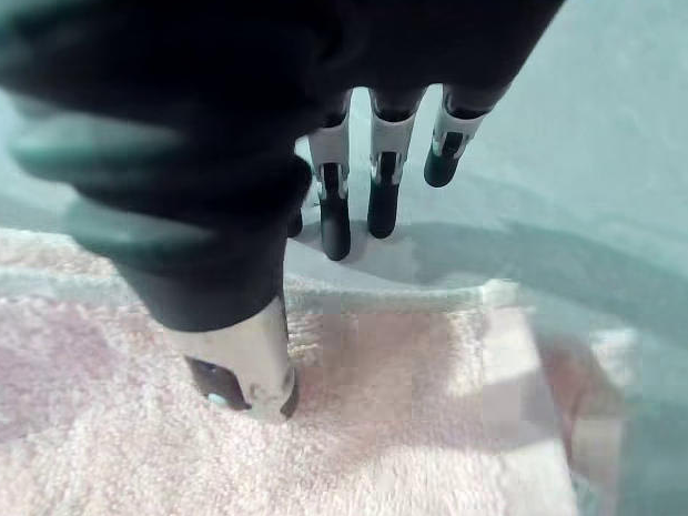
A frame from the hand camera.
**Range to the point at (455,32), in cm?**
6.5cm

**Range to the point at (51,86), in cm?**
4.2cm

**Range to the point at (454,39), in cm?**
6.6cm

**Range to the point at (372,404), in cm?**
10.9cm

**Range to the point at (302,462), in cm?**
9.8cm

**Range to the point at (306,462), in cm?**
9.8cm

